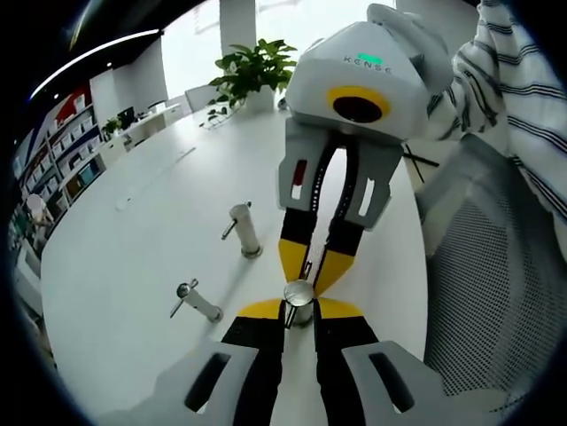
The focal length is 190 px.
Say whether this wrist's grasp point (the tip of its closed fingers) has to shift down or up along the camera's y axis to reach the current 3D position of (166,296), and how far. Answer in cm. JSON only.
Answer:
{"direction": "down", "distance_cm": 3.5}

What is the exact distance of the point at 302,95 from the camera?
0.073m

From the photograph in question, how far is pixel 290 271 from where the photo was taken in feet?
0.448

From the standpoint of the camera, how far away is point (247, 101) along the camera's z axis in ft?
2.320

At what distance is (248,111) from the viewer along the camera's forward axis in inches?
29.94

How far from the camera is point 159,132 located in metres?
0.776

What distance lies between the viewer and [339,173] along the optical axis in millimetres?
337

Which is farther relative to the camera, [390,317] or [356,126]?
[390,317]

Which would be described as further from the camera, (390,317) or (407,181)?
(407,181)

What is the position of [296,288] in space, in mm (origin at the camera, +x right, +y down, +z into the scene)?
(0, 49, 124)

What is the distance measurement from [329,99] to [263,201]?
0.225 metres

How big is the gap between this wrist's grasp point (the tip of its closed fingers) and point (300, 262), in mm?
32

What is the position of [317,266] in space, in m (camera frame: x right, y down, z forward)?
(0.024, 0.054, 0.202)

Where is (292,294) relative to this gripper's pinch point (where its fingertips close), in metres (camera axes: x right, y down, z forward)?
(-0.006, -0.006, 0.006)

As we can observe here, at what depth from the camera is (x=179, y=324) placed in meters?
0.148

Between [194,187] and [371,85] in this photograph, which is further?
[194,187]

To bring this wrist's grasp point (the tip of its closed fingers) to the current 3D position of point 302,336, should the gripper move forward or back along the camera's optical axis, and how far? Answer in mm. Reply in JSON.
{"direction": "forward", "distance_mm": 32}

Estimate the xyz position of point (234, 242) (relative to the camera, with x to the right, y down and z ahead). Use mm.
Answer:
(-79, 32, 229)

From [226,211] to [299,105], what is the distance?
0.222 metres

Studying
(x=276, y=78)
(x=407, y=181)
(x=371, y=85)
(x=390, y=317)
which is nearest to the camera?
(x=371, y=85)

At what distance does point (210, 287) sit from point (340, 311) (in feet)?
0.507

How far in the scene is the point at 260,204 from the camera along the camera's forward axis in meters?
0.280

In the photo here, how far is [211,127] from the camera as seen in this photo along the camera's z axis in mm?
635

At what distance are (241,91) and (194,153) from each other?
1.274 feet

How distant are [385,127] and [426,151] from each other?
2.525 metres

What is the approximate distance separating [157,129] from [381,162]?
12.226 feet

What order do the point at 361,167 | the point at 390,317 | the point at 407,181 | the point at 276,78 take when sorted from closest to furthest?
the point at 361,167 → the point at 390,317 → the point at 407,181 → the point at 276,78
